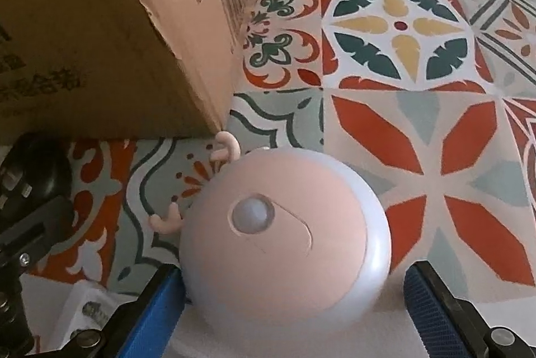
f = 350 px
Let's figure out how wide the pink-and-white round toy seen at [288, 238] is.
Somewhere near 6.7 cm.

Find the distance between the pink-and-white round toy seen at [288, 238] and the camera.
I'd estimate 9.7 cm.

